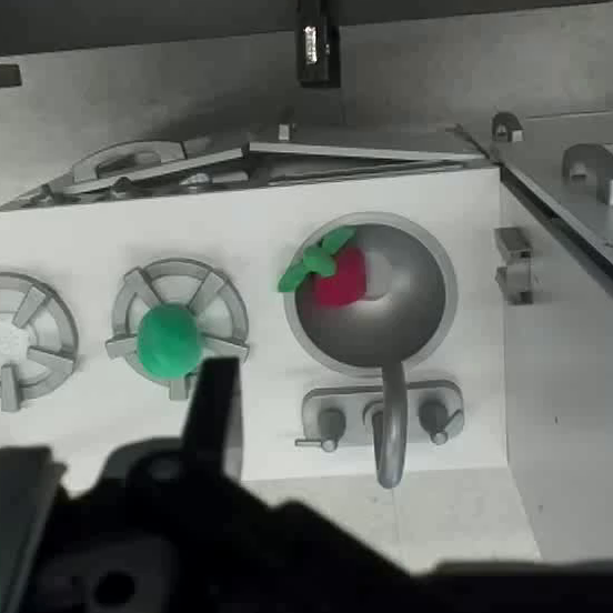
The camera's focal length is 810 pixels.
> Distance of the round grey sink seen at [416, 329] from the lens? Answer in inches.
~30.5 in
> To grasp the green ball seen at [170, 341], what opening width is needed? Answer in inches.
~2.4 in
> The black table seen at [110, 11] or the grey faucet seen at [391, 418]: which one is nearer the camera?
The black table
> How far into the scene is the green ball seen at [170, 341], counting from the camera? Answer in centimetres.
~71.3 cm
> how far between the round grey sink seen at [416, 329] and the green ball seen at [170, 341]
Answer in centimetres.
~23.1 cm
